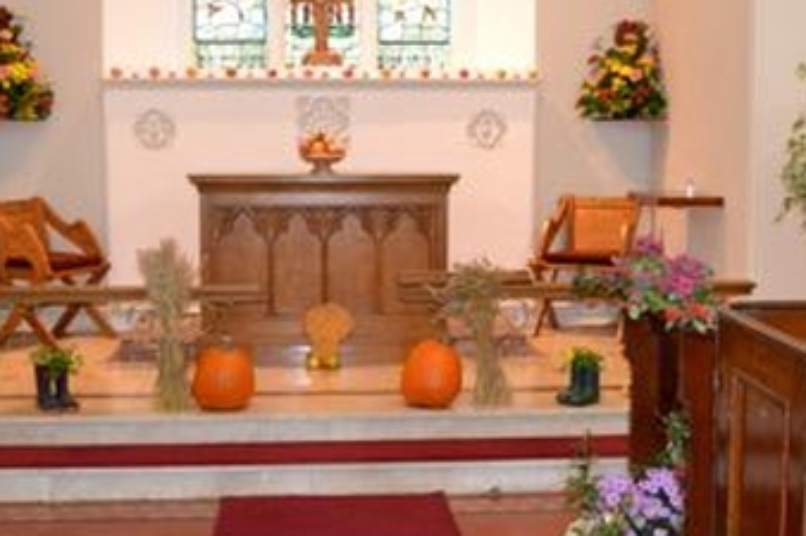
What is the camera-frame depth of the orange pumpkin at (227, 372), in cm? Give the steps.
Opposite edges: (223, 341), (223, 412)
Physical span across the view ≈ 32.6 cm
Span in the image = 412 − 341 = 71 px
Focal length ≈ 1270 px
Distance from the camera = focal length × physical span ÷ span in the image = 1270 × 32.6 ÷ 71 = 583.1 cm
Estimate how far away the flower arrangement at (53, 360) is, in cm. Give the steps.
Opposite edges: (31, 353), (82, 362)
Physical span across the view ≈ 24.2 cm
Span in the image = √((82 − 31)² + (362 − 353)²) = 52 px
Distance from the camera = focal length × physical span ÷ span in the image = 1270 × 24.2 ÷ 52 = 591.0 cm
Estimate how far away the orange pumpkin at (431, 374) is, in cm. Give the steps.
Opposite edges: (431, 338), (431, 409)
Physical span across the view ≈ 33.3 cm
Span in the image = 409 − 338 = 71 px
Distance from the camera = focal length × physical span ÷ span in the image = 1270 × 33.3 ÷ 71 = 595.6 cm
